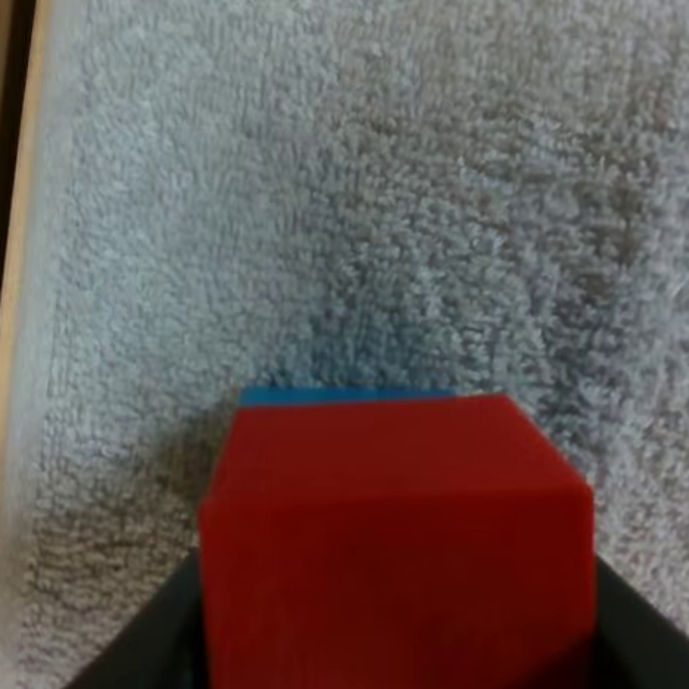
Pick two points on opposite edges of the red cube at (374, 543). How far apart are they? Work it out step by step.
Physical size ≈ 3.7 cm
Edge pixels: (200, 543), (594, 543)
Size in the image = 594 − 200 = 394 px
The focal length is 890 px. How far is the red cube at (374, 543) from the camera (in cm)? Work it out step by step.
Distance from the camera = focal length × physical size / size in the image = 890 × 3.7 / 394 = 8.4 cm
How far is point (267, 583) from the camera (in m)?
0.084
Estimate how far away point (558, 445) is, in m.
0.175
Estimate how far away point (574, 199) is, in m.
0.169
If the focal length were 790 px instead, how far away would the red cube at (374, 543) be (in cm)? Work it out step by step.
Distance from the camera = focal length × physical size / size in the image = 790 × 3.7 / 394 = 7.4 cm
